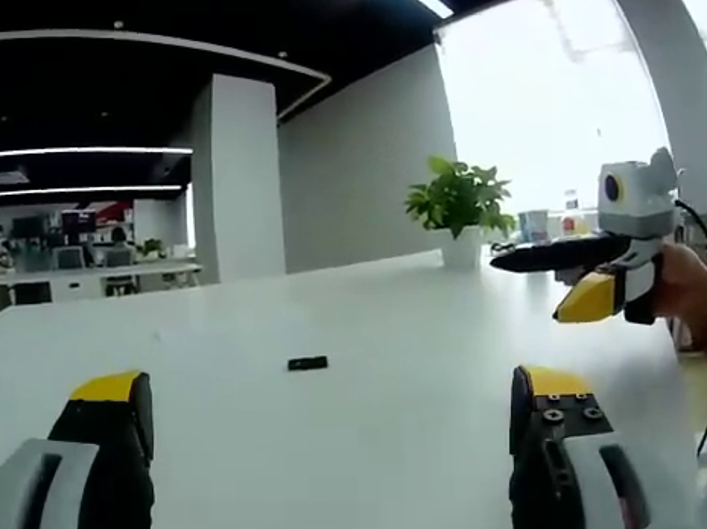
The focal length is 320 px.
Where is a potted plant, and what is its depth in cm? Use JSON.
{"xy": [458, 201], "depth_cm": 92.2}
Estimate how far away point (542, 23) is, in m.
1.683
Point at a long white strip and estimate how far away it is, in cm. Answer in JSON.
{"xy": [98, 189], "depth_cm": 490.2}
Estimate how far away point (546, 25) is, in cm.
165.8
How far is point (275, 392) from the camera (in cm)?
25.8
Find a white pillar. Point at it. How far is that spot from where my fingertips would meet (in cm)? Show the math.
Where the fingertips would meet: pixel (317, 349), depth ≈ 12.4 cm
White pillar: pixel (236, 131), depth ≈ 284.3 cm
Forward = object depth − fingertip depth = 284.3 − 12.4 = 271.9 cm
Right of the fingertips ≈ -81.5 cm
Down from the fingertips ≈ -92.4 cm
Total distance = √(forward² + right² + down²) = √(271.9² + (-81.5)² + (-92.4)²) = 298.5 cm
